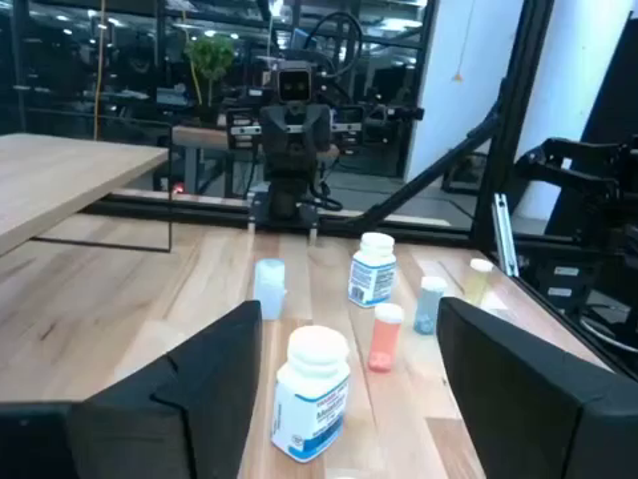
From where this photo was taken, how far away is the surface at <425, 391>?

0.389 m

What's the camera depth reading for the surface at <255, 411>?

0.339 m

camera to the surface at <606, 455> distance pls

0.053 m

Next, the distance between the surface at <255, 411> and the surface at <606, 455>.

0.318 m

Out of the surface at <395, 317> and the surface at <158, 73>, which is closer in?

the surface at <395, 317>

